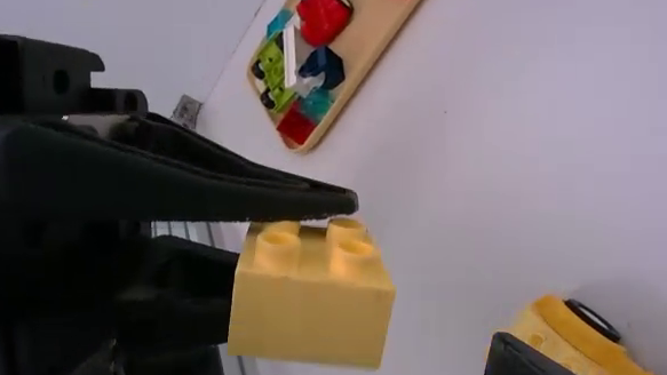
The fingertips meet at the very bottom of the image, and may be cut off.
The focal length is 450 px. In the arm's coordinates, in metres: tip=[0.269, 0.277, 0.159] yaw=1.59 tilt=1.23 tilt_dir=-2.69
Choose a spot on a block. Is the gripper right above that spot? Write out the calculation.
Block: pixel (312, 311)
Going straight down, the gripper lands at: (305, 360)
Offset right in the image ≈ 0.008 m
Offset up in the image ≈ 0.007 m
Image right, in the arm's axes = (cos(yaw), sin(yaw)) = (cos(1.59), sin(1.59)) = (-0.019, 1.000)
Image up, in the arm's axes = (-sin(yaw), cos(yaw)) = (-1.000, -0.019)
Move = offset right × image right + offset up × image up = 0.008 × (-0.019, 1.000) + 0.007 × (-1.000, -0.019) = (-0.007, 0.008) m
Target = tip + move = (0.269, 0.277) + (-0.007, 0.008) = (0.262, 0.285) m
Length of the move = √((-0.007)² + 0.008²) = 0.011 m
Lined up (within 0.02 m)? 0.011 < 0.02, so yes
